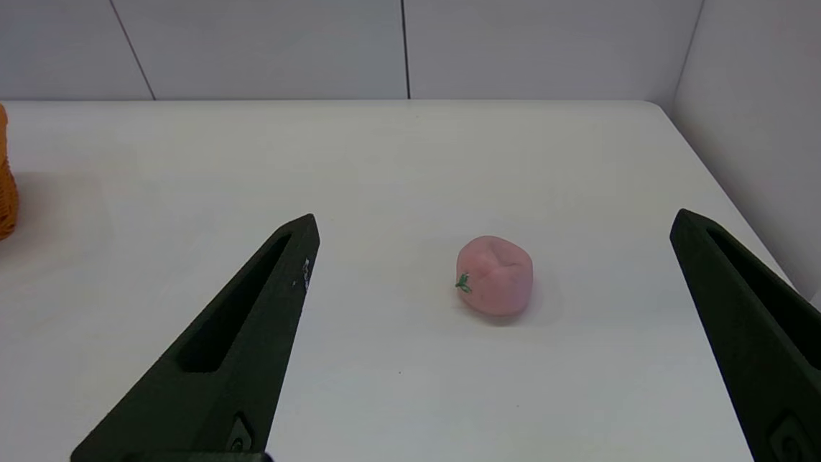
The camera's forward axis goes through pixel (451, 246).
**Question:** In the camera's frame, with x right, y down, z forward, what is the (x, y, z) position of the peach in centimetres?
**Answer:** (2.8, 2.6, 30.8)

